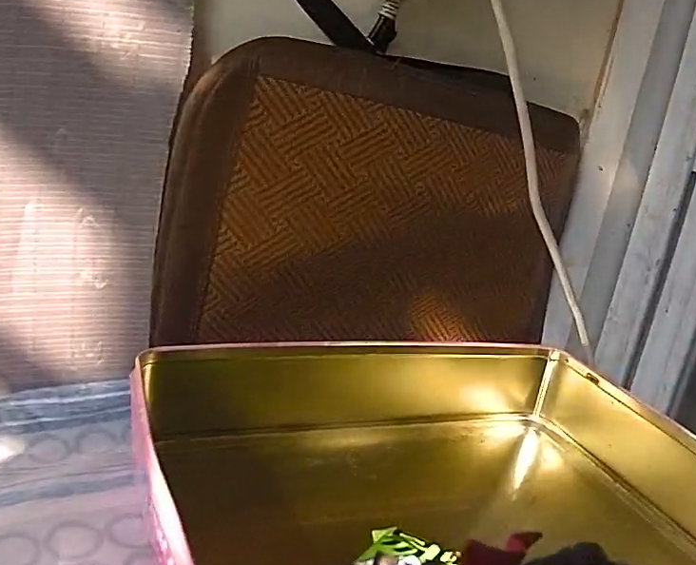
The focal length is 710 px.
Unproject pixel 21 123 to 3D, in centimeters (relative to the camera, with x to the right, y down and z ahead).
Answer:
(-19.0, -9.7, 37.2)

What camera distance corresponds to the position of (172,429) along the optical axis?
1.359 feet

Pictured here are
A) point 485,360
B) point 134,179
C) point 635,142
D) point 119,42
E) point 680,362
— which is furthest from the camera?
point 635,142

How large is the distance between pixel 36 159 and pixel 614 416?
1.325 feet

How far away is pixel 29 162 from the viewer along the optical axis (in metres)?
0.383

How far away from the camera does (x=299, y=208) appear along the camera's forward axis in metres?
0.467

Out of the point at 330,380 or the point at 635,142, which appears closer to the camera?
the point at 330,380

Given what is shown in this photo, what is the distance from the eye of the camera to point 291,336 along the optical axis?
19.91 inches

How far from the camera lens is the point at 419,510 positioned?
40.4 centimetres

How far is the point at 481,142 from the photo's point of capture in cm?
52.6

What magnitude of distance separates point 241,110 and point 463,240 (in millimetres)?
216

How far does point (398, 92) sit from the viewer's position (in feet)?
1.568

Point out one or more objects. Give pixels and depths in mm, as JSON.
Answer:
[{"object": "open gold-lined tin", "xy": [669, 466], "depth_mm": 400}, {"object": "brown mat", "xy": [376, 201], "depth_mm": 494}]

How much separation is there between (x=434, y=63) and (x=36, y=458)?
377mm

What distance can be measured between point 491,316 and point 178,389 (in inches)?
11.85

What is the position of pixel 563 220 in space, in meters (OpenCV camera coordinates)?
(0.191, -0.059, 0.620)

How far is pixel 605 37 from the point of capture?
600 mm

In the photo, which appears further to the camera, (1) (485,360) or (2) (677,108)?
(2) (677,108)
